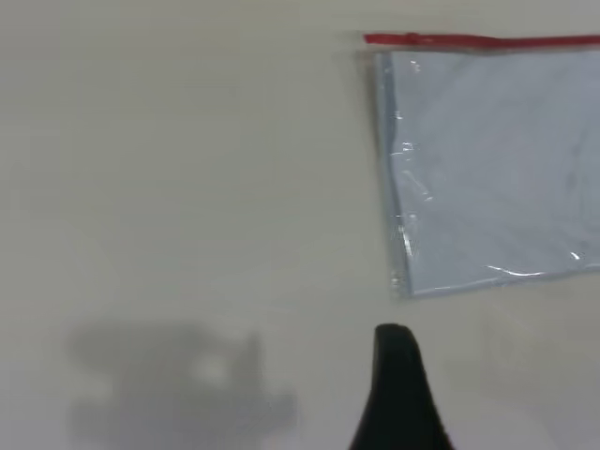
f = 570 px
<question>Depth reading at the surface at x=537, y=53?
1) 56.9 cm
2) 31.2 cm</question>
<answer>1) 56.9 cm</answer>
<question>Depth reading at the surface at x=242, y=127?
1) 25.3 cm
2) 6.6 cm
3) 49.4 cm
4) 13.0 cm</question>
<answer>3) 49.4 cm</answer>
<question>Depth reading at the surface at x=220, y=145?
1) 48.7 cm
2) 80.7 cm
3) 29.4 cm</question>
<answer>1) 48.7 cm</answer>
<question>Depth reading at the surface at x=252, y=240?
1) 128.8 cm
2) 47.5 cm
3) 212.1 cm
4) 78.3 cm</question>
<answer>2) 47.5 cm</answer>
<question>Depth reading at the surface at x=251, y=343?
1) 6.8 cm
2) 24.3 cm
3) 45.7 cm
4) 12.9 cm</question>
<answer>3) 45.7 cm</answer>
